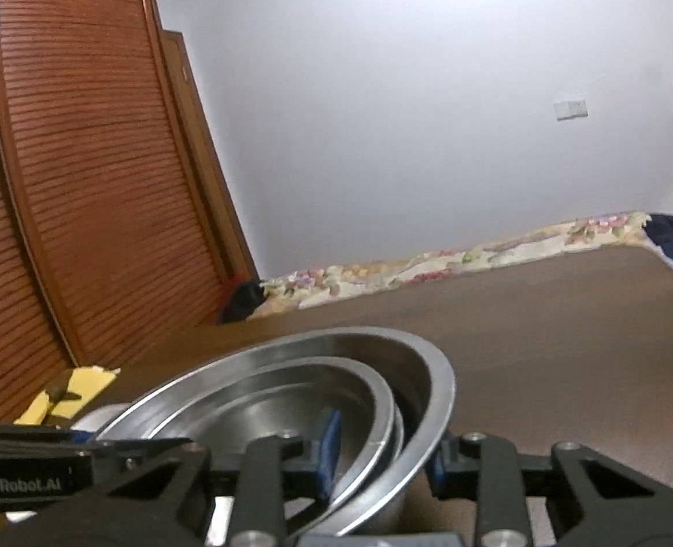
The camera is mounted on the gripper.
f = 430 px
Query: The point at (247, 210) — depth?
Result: 2.49 m
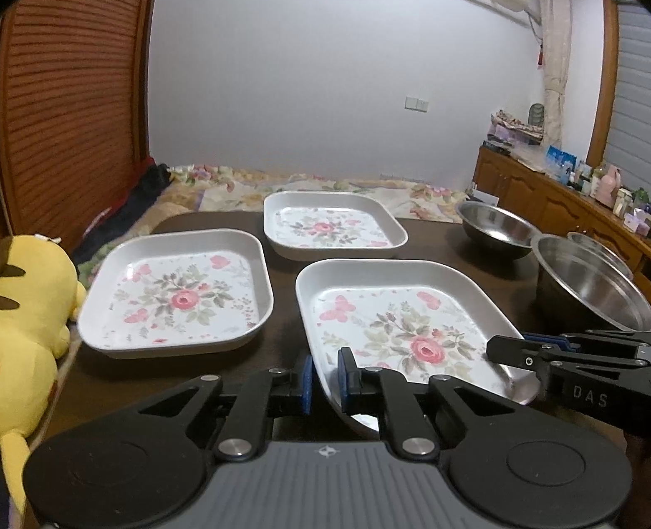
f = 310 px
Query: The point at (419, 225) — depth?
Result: 0.39 m
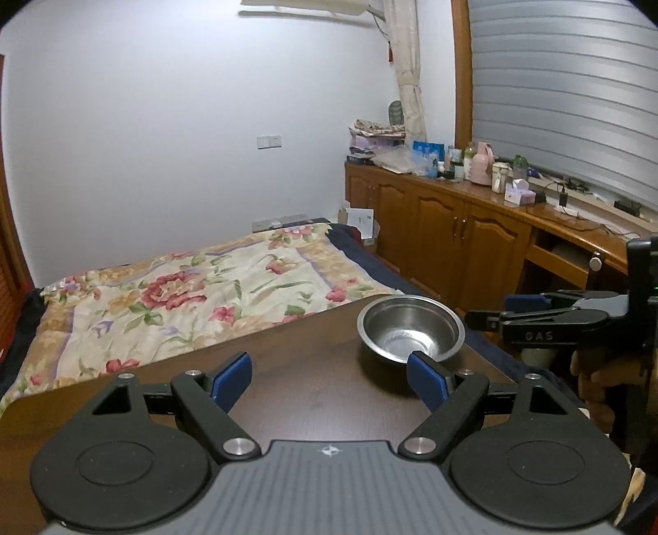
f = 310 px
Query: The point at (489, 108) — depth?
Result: 1.39 m
